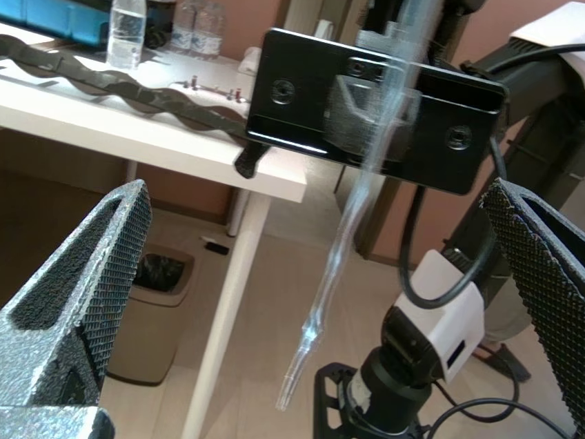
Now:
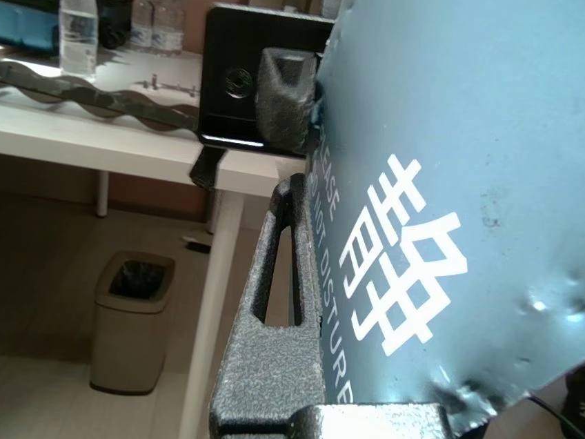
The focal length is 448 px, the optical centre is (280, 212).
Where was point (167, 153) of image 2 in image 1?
[201, 151]
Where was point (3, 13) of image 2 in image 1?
[56, 7]
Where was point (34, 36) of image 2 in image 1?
[83, 31]
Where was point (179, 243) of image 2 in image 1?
[199, 242]
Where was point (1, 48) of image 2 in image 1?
[52, 40]
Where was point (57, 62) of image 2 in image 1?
[103, 57]
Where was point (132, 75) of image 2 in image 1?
[172, 75]
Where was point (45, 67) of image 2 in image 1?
[92, 61]
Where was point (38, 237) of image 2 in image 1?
[65, 223]
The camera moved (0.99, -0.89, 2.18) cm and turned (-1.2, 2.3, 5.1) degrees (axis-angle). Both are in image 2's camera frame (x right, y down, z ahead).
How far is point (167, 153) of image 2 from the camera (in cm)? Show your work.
In image 1: (201, 151)
Lens distortion: small
Corrected for the turn = (201, 151) rotated by (1.2, -2.3, -5.1) degrees = (176, 149)
Disparity in x = 176 - 167 = 9 px, too small to triangulate
Depth by eye: about 63.4 cm
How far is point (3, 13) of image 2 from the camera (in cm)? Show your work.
In image 1: (56, 7)
Lens distortion: small
Corrected for the turn = (56, 7) rotated by (1.2, -2.3, -5.1) degrees = (12, 13)
Disparity in x = 12 - 3 = 9 px, too small to triangulate
Depth by eye: about 93.2 cm
